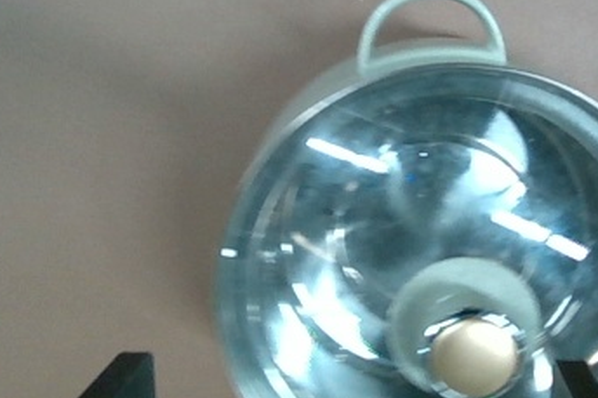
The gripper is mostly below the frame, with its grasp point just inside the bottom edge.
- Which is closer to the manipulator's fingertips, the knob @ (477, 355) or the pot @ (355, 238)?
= knob
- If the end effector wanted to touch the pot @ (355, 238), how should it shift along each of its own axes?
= 0.017 m left; 0.025 m down; 0.267 m forward
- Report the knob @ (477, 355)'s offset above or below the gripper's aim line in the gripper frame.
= 0.038 m down
